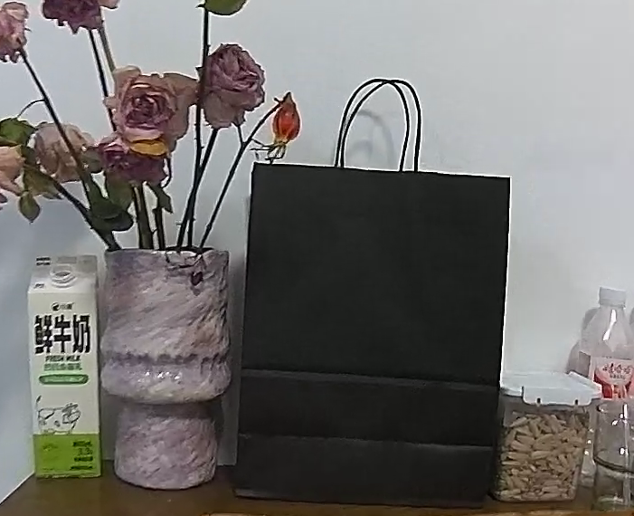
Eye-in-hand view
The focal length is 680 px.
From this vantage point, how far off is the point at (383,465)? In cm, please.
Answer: 64.5 cm
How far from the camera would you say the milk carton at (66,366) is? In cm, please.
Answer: 65.9 cm
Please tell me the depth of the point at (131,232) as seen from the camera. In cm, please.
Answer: 67.1 cm
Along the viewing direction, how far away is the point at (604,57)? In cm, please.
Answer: 76.1 cm
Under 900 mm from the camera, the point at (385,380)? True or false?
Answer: true
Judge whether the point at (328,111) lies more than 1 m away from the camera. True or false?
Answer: false
